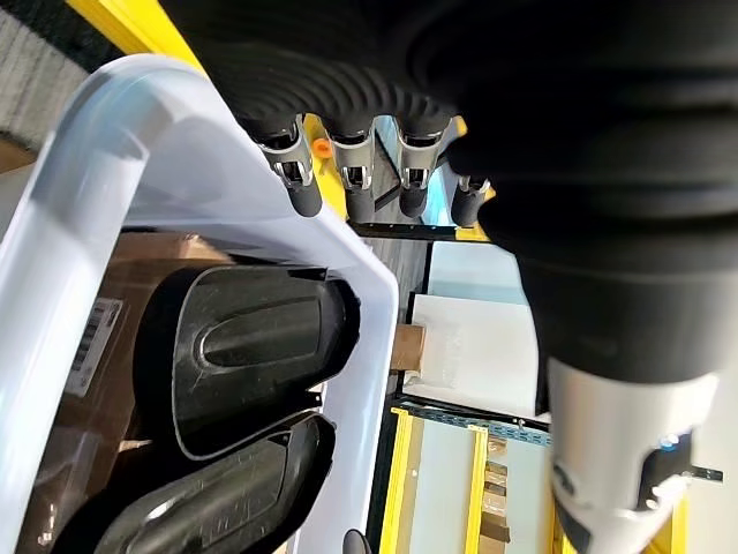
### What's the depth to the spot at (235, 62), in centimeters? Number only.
7.6

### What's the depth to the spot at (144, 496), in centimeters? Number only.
23.0

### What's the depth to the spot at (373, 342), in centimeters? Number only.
49.0

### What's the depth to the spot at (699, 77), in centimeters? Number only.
4.0

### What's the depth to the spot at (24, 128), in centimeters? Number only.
49.9

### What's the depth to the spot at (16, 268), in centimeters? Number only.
13.1

